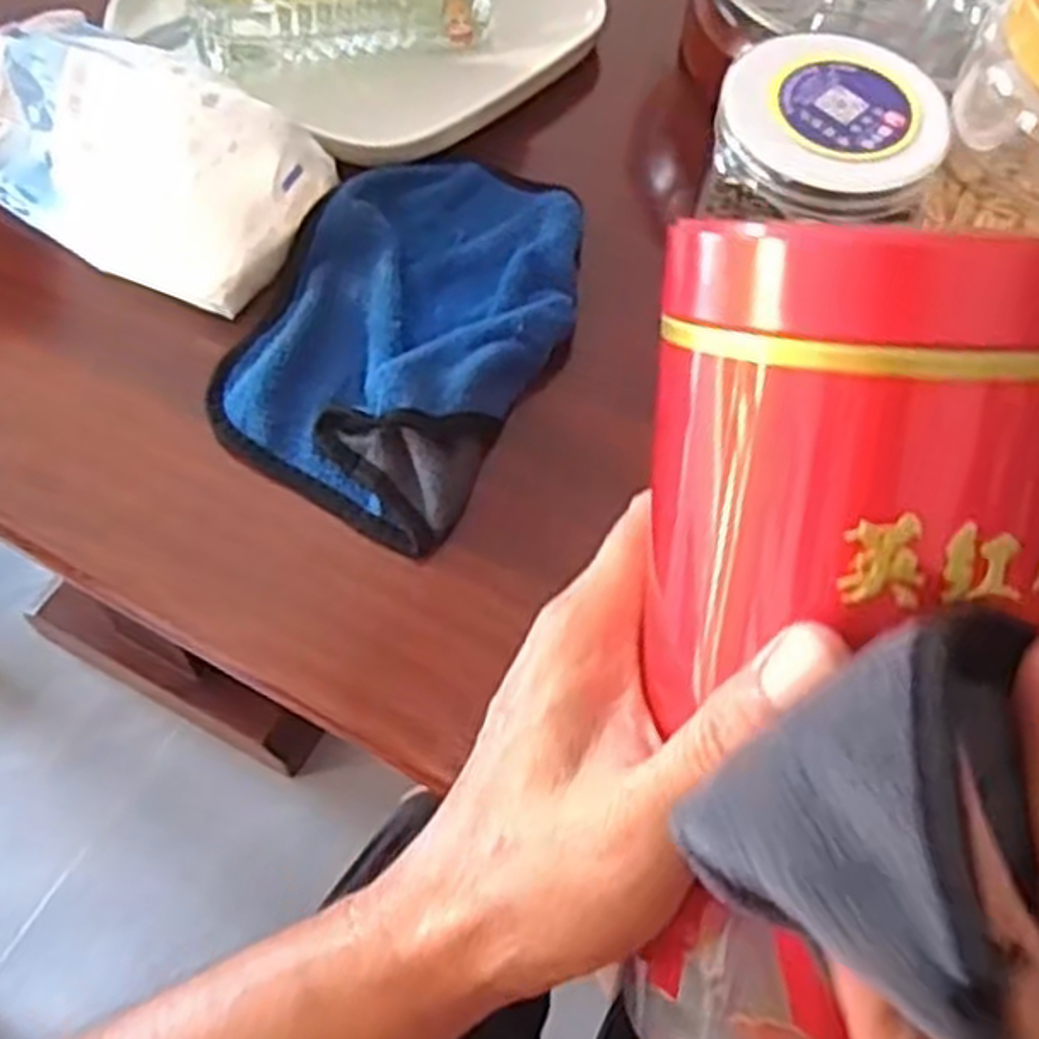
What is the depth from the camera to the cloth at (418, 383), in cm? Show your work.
Opposite edges: (560, 187), (351, 529)
Real size across the view ≈ 16.1 cm
Size in the image = √((560 − 351)² + (529 − 187)²) = 401 px
Focal length ≈ 1120 px
Distance = focal length × real size ÷ size in the image = 1120 × 16.1 ÷ 401 = 45.0 cm
